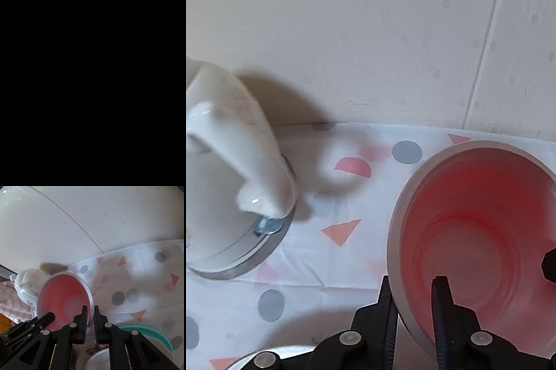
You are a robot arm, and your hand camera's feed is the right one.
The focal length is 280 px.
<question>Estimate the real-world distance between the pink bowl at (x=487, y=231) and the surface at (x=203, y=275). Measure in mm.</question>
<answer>247</answer>
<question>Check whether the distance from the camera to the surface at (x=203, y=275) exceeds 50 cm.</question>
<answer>no</answer>
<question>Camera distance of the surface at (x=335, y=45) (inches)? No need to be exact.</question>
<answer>9</answer>
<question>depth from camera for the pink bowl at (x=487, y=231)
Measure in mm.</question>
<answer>151</answer>
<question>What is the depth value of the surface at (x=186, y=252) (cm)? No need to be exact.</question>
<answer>17</answer>
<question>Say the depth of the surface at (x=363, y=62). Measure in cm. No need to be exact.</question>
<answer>24</answer>
